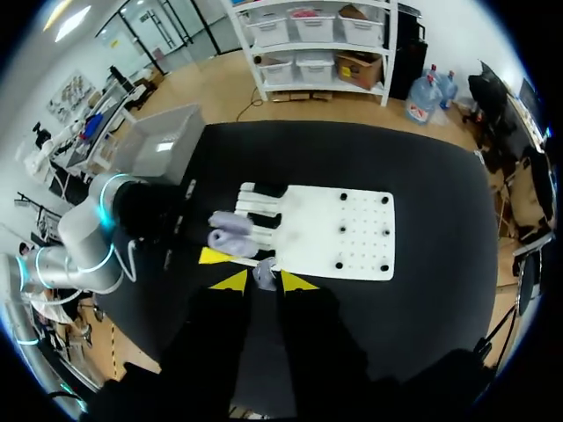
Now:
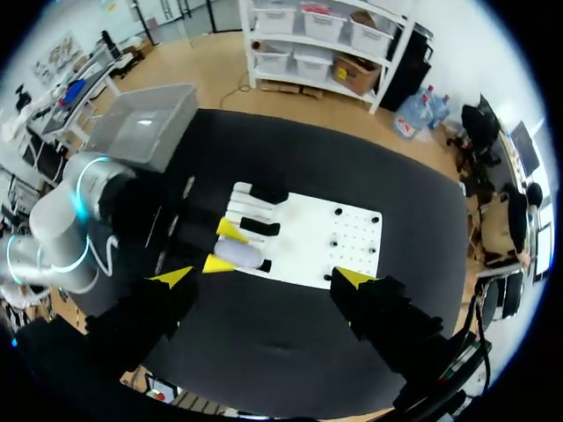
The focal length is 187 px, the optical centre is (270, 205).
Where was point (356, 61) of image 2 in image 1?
[356, 56]
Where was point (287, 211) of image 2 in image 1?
[291, 203]
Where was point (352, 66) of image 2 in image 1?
[353, 62]
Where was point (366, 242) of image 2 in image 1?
[378, 224]
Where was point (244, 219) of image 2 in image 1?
[249, 214]
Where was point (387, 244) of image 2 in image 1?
[403, 225]
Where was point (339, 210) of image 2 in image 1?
[344, 195]
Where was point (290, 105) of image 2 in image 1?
[303, 111]
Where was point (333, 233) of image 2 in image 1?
[342, 219]
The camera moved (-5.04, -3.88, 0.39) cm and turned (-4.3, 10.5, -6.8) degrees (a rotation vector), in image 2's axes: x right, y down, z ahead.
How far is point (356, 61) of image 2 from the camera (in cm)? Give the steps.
In image 1: (356, 56)
Lens distortion: too large to triangulate
Depth ≈ 103.2 cm
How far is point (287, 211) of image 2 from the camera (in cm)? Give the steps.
In image 1: (291, 203)
Lens distortion: small
Corrected for the turn = (291, 203) rotated by (4.3, -10.5, 6.8) degrees = (258, 189)
Shift in x = 258 − 287 = -29 px
Pixels from centre = 258 − 270 = -12 px
Depth = (focal length × move right − pixels from centre × move ahead) / shift = (187 × (-5.04) − (-12) × 0.39) / (-29) = (-942.48 − (-4.68)) / (-29) = -937.8 / (-29) = 32.3 cm
